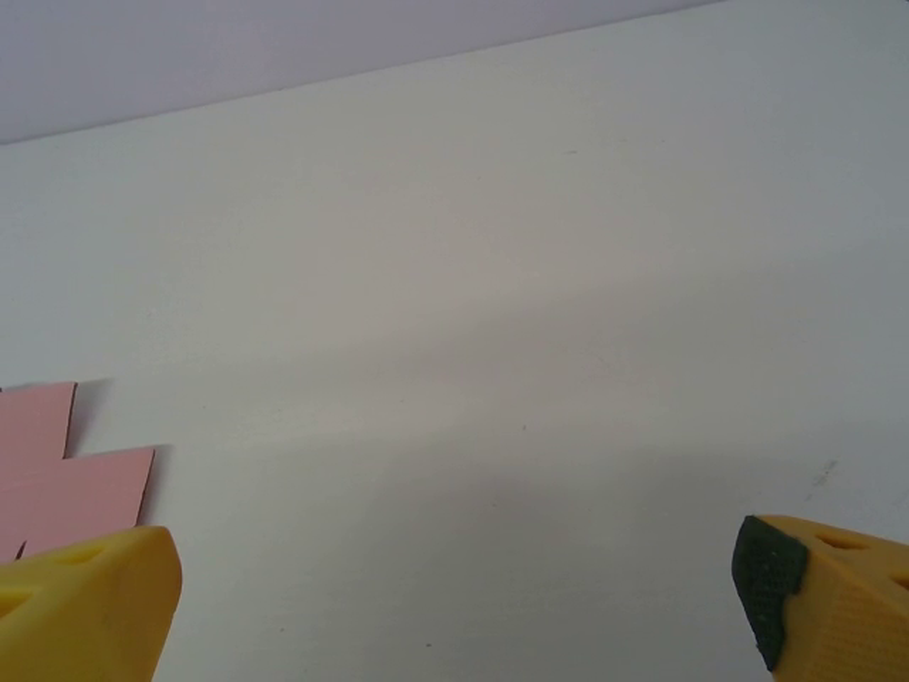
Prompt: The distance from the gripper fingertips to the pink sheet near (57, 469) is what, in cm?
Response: Approx. 19.6 centimeters

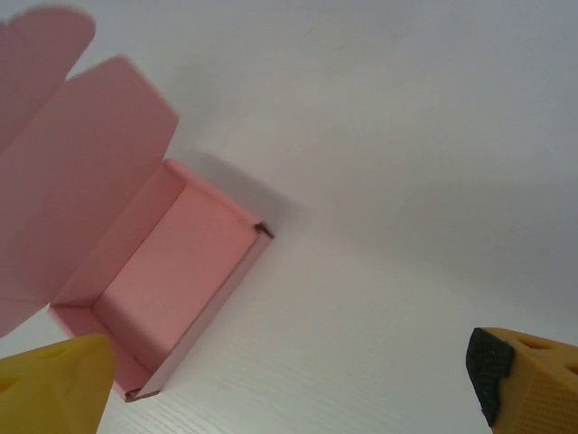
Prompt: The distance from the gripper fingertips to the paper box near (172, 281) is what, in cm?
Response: Approx. 22.4 centimeters

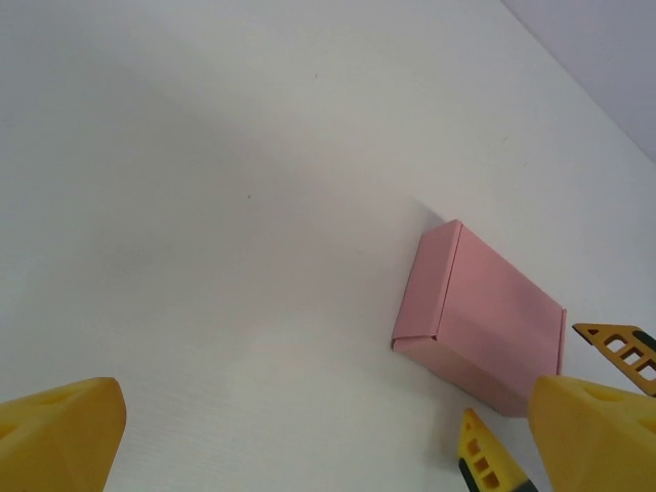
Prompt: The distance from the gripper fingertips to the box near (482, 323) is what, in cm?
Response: Approx. 21.9 centimeters

